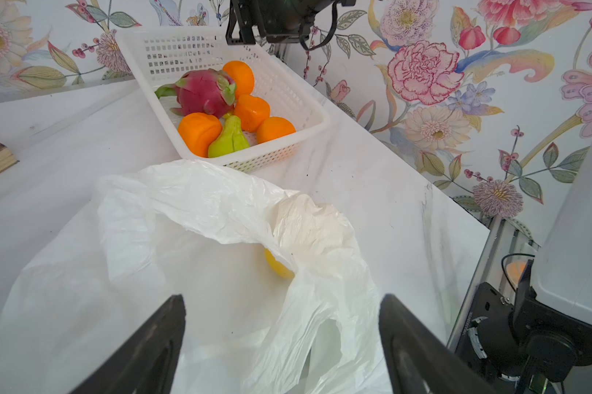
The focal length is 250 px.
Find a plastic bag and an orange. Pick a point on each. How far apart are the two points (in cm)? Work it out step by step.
Plastic bag: pixel (236, 342), depth ≈ 28.2 cm
Orange: pixel (199, 128), depth ≈ 39.0 cm
Gap across the image ≈ 26.0 cm
Depth gap = 39.0 - 28.2 = 10.8 cm
Total distance = sqrt(gap across the image^2 + depth gap^2) = sqrt(26.0^2 + 10.8^2) = 28.2 cm
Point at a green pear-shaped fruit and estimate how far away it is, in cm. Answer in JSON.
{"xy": [231, 142], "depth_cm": 38.7}
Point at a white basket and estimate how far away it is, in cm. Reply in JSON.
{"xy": [168, 51], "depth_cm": 50.7}
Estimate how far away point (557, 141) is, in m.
0.45
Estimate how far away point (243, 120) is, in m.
0.48
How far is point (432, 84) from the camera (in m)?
0.56
